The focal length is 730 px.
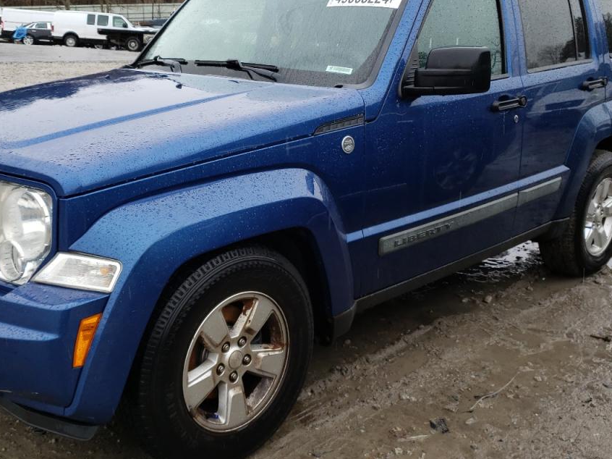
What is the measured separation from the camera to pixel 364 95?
316 centimetres

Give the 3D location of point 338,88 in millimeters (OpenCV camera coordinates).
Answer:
(142, -612, 3185)

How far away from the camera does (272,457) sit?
9.92 feet

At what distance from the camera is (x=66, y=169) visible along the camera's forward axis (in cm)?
237

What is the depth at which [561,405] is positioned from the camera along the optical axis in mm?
3537

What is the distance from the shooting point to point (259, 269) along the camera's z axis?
2.77 meters

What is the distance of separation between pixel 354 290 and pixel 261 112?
0.93 metres

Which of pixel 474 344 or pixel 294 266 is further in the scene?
pixel 474 344

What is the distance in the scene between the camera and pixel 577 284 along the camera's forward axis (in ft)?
16.7

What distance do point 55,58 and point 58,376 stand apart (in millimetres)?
25622

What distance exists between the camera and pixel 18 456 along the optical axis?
9.74 ft

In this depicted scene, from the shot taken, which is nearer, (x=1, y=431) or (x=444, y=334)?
(x=1, y=431)

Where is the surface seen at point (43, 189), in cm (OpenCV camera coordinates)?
(-87, -13, 237)

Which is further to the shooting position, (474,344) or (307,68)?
(474,344)

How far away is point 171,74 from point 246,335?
60.9 inches

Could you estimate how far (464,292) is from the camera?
4.89 metres

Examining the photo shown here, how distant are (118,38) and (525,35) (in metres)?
35.9

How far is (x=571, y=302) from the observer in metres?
4.78

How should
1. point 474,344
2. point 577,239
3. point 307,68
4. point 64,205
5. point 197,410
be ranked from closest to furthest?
1. point 64,205
2. point 197,410
3. point 307,68
4. point 474,344
5. point 577,239

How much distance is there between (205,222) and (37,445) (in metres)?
1.31

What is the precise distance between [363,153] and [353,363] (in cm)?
123

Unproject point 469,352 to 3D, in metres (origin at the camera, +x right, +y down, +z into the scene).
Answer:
(0.87, 0.66, 4.03)

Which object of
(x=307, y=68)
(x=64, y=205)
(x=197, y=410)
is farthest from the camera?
(x=307, y=68)
